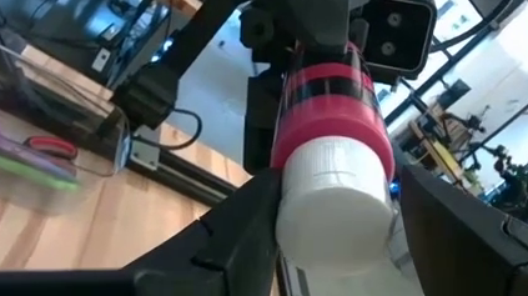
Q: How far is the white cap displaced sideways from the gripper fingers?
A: 5 mm left
